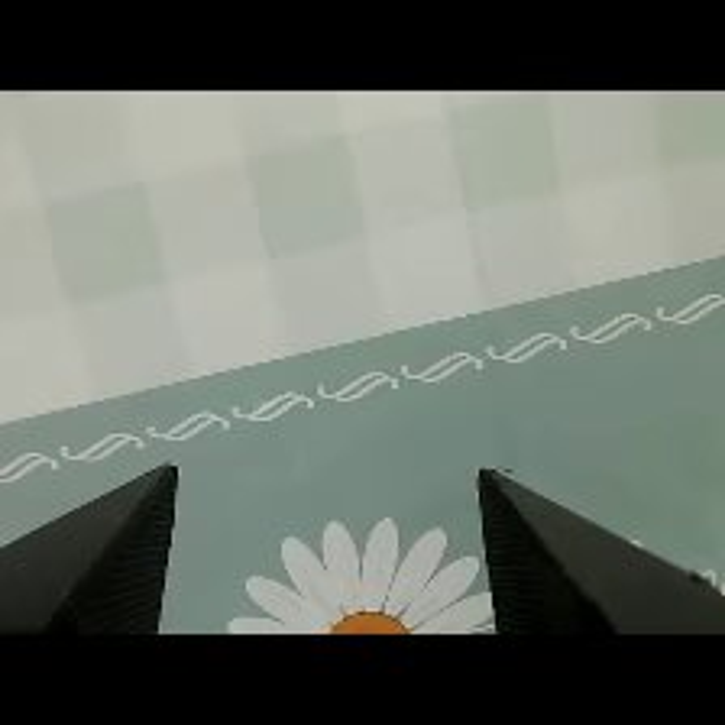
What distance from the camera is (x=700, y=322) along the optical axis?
1.025 feet

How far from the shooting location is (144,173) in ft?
0.947

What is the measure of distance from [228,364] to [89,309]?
5.6cm

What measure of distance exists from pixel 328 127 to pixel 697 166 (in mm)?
144

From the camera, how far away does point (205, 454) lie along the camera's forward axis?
308 mm

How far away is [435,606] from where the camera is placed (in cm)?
32.6

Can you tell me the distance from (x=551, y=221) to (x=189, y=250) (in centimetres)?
14.0

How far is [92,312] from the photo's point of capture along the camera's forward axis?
296mm

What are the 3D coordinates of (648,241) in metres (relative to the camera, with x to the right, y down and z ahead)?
(0.123, -0.053, 0.306)

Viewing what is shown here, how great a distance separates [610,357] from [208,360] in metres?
0.160

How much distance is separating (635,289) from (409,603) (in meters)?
0.158

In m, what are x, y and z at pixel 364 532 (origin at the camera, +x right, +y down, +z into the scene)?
(0.011, 0.064, 0.318)

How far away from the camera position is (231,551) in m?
0.316

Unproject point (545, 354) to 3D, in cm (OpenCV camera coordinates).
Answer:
(8.3, -0.8, 31.1)

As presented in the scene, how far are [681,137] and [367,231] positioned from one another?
127 mm

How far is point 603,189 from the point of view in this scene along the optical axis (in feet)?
0.988

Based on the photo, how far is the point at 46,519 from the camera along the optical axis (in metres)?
0.310

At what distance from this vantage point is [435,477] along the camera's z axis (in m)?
0.316
